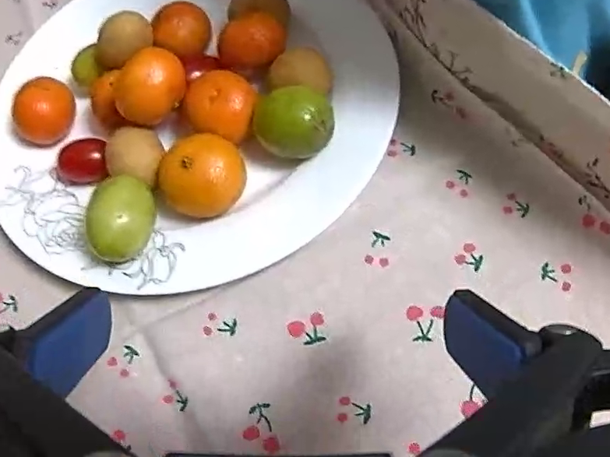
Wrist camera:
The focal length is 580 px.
Is it false that the orange seen at (204, 168) sits left of the photo's centre?

No.

Which way should I push the orange seen at (204, 168) to get it closer to the red cherry tomato seen at (82, 161): right or left, from the camera's view?

Left.

To push the red cherry tomato seen at (82, 161) off the nearer of the photo's left and right edges, which side of it do I poke, left or right?

Right.

If claim one is that the orange seen at (204, 168) is narrower than the white plate seen at (290, 203) and claim two is that the orange seen at (204, 168) is wider than the white plate seen at (290, 203), which is mistaken, claim two or claim one?

Claim two.

